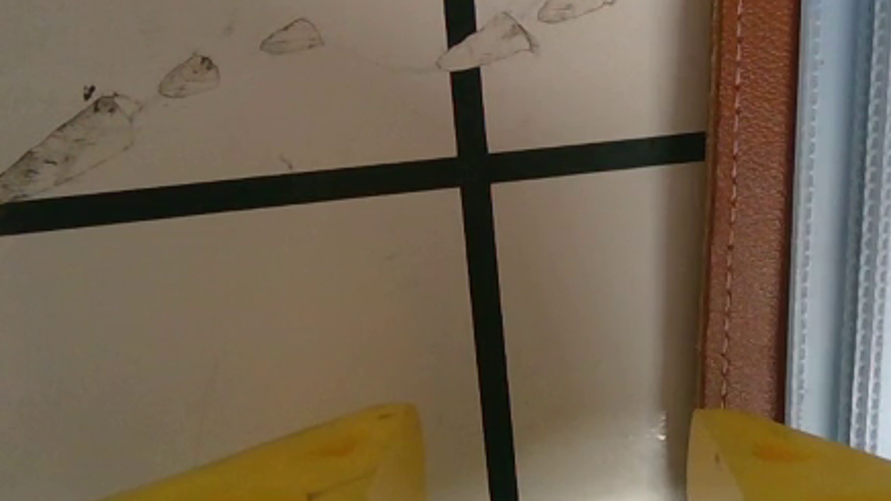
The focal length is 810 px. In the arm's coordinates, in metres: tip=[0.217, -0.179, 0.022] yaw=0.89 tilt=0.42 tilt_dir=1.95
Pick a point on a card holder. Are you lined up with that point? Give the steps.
Card holder: pixel (742, 127)
Going straight down, the gripper lands at: (529, 392)
Gap right in the image ~ 0.027 m
Gap up in the image ~ 0.037 m
Image right, in the arm's axes = (cos(yaw), sin(yaw)) = (cos(0.89), sin(0.89)) = (0.629, 0.777)
Image up, in the arm's axes = (-sin(yaw), cos(yaw)) = (-0.777, 0.629)
Move = gap right * image right + gap up * image up = 0.027 * (0.629, 0.777) + 0.037 * (-0.777, 0.629) = (-0.012, 0.044) m
New position = tip + move = (0.217, -0.179) + (-0.012, 0.044) = (0.205, -0.135) m
Distance to move = sqrt((-0.012)**2 + 0.044**2) = 0.046 m
Lined up (within 0.02 m)? 0.046 >= 0.02, so no
